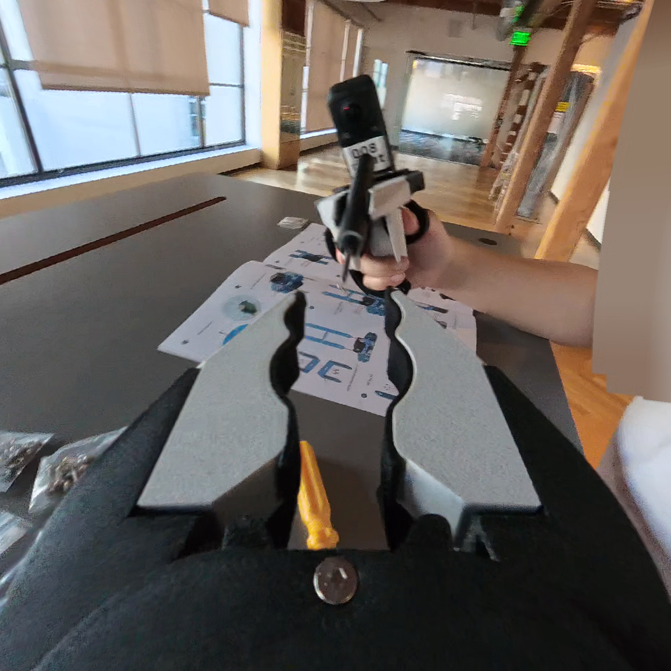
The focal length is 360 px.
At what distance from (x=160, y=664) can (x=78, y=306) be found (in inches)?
16.23

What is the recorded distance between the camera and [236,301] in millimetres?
397

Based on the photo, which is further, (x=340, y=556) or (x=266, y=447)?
(x=266, y=447)

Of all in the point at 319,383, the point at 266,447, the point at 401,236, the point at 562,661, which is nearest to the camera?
the point at 562,661

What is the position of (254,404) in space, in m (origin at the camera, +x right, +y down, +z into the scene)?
(-0.018, 0.016, 0.084)

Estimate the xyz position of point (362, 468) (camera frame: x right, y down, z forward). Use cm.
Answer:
(1.9, 9.2, 25.4)

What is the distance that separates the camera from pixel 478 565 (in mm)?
52

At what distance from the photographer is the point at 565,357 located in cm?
235.5

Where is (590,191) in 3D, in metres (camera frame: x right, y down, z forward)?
(1.569, -0.887, 2.155)

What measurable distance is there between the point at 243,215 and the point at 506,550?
68.2 cm

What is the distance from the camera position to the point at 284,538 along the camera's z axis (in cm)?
21.1

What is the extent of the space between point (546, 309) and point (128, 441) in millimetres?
418

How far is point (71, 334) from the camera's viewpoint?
0.339 metres

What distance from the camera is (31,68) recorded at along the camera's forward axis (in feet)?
9.990

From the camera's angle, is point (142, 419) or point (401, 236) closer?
point (142, 419)

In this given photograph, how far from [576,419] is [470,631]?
223.1 cm

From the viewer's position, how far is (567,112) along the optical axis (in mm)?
4737

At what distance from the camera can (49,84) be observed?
306.7 centimetres

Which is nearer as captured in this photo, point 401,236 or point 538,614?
point 538,614

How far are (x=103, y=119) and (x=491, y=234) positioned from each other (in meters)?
4.544

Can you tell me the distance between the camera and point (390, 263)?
12.43 inches

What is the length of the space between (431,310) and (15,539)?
387mm

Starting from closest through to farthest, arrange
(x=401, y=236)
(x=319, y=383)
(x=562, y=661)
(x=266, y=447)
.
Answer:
(x=562, y=661), (x=266, y=447), (x=401, y=236), (x=319, y=383)
